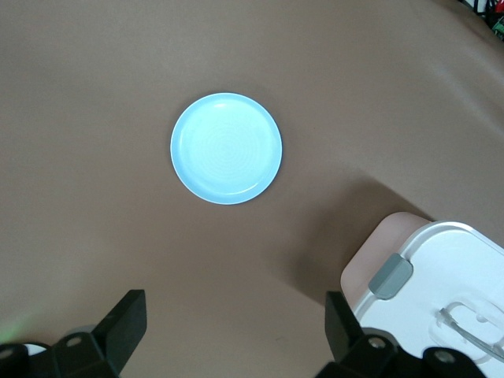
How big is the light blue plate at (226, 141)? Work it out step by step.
Real size ≈ 18.7 cm
Edge pixels: (226, 93), (226, 204)
Size in the image = 204 - 93 = 111 px
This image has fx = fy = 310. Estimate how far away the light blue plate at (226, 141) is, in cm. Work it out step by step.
Distance = focal length * real size / size in the image = 310 * 18.7 / 111 = 52.2 cm
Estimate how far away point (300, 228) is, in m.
0.566
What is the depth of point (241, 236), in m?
0.566
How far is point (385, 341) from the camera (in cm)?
10.4
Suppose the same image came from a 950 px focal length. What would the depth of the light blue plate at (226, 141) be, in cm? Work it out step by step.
Distance = focal length * real size / size in the image = 950 * 18.7 / 111 = 160.0 cm
